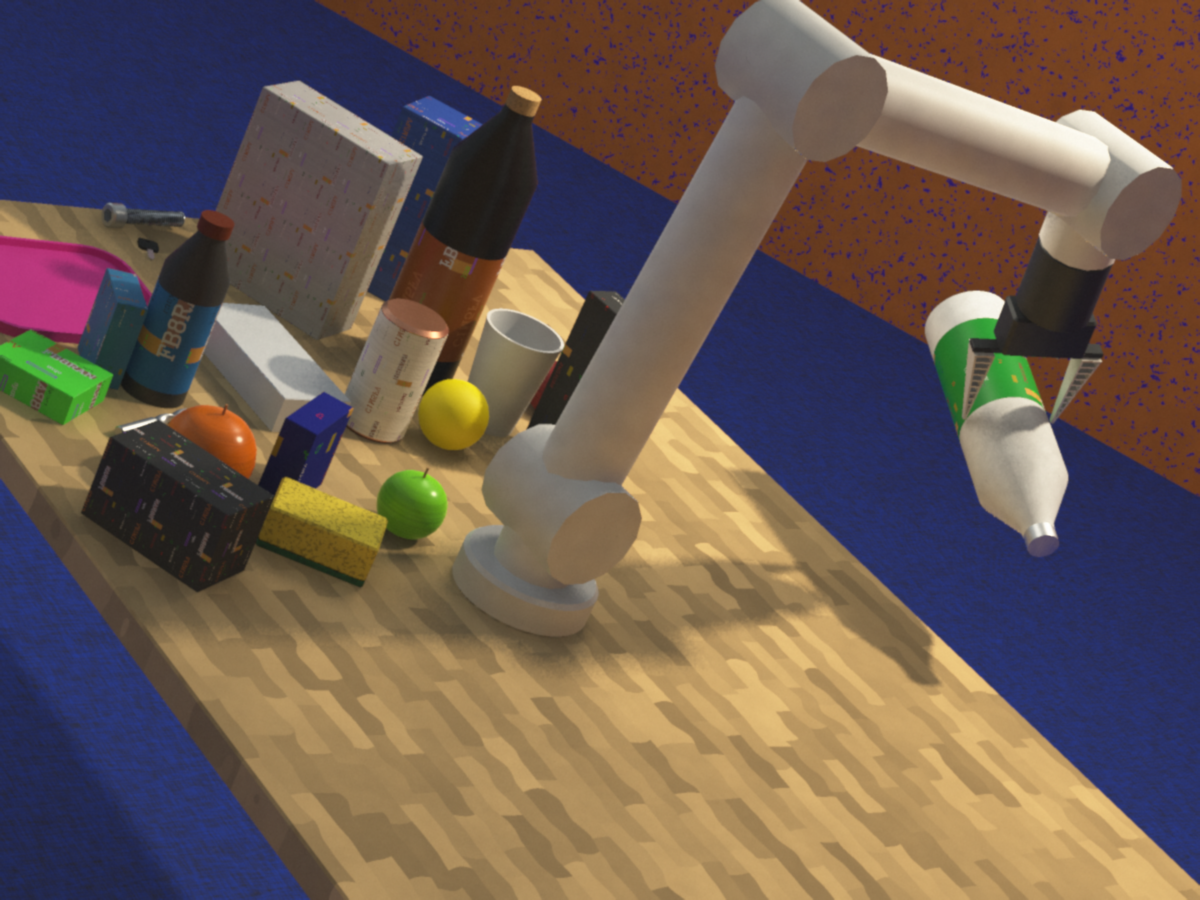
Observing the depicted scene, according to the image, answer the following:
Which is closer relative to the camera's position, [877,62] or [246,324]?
[877,62]

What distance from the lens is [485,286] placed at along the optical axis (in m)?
2.60

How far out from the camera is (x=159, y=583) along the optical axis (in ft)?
7.00

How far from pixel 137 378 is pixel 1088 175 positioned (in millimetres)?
853

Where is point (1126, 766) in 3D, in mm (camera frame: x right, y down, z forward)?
(838, 504, 4308)

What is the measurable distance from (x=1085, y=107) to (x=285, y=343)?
3217 mm

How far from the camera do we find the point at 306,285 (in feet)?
8.65

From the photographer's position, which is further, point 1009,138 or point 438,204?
point 438,204

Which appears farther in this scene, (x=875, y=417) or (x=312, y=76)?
(x=312, y=76)

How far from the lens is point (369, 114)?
5.50 m

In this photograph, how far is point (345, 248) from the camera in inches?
102.69

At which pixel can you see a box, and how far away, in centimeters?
(312, 207), 261.5 centimeters

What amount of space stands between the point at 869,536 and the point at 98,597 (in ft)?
8.88

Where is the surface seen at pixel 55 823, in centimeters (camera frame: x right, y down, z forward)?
(-61.5, 42.2, 305.8)

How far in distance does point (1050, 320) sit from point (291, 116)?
748 mm

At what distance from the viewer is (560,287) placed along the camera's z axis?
3030 millimetres

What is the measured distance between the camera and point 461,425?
251.4 centimetres

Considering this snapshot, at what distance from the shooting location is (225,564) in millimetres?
2162
